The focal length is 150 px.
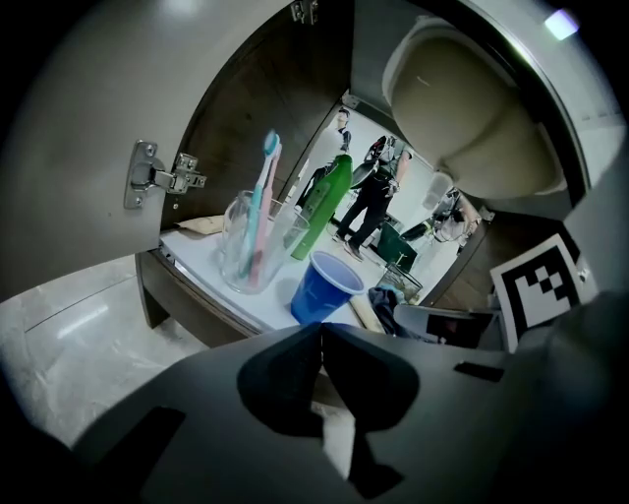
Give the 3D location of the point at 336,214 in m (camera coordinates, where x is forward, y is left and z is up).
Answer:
(3.101, -0.382, 0.813)

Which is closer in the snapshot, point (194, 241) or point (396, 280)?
point (194, 241)

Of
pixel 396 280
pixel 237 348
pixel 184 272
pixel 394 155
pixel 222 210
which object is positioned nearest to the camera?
pixel 237 348

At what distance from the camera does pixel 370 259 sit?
7.107 feet

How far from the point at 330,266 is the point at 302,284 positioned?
47 millimetres

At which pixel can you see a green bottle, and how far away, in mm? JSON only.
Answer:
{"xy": [324, 202], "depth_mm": 264}

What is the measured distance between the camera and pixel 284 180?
42.7 cm

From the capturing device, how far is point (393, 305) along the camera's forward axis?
30.3 centimetres

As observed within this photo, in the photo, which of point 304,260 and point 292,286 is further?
point 304,260

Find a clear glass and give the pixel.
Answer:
(246,251)

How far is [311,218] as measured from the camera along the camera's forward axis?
0.913ft

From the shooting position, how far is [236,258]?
0.146 m

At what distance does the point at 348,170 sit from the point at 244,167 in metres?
0.191

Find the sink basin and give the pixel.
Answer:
(472, 109)

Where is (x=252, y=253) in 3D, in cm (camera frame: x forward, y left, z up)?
(14.7, 6.9, -0.1)

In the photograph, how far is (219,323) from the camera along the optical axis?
12.8 centimetres

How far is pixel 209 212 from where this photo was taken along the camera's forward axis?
0.698 ft

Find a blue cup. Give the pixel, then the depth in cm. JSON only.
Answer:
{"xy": [324, 287], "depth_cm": 13.7}

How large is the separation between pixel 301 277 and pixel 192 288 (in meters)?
0.166

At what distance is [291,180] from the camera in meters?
0.471

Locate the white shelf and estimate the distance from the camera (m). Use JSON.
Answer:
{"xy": [201, 260], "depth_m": 0.155}

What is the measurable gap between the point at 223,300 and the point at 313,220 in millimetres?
200
